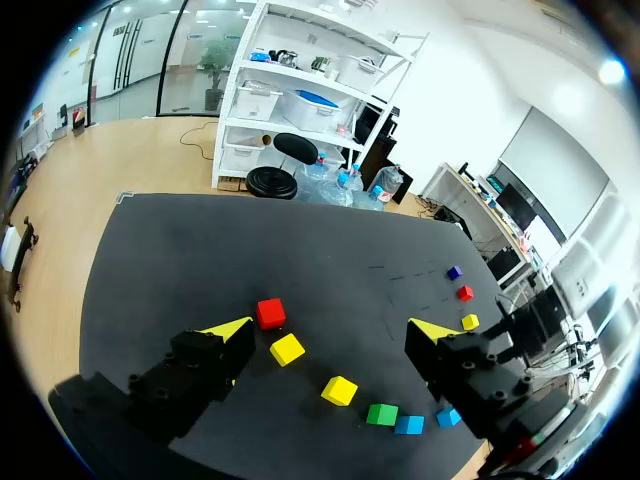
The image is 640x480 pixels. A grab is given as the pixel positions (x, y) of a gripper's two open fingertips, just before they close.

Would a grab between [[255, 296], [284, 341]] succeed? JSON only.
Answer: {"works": false, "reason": "blocked"}

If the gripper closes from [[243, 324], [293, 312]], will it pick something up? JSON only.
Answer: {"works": true}

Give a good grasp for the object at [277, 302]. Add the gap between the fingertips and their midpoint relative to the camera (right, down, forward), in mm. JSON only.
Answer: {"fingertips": [[250, 320], [286, 313]], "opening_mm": 53, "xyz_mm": [-81, 98, 264]}

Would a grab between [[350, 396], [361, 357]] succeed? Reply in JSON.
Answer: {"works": false, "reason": "finger_hits_object"}

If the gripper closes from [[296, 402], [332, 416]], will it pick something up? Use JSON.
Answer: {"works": false, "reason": "misses"}

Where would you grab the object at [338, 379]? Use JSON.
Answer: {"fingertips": [[311, 380], [357, 402]]}

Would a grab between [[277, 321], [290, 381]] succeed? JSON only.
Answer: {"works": false, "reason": "blocked"}

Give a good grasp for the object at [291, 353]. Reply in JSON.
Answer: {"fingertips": [[267, 363], [300, 341]]}

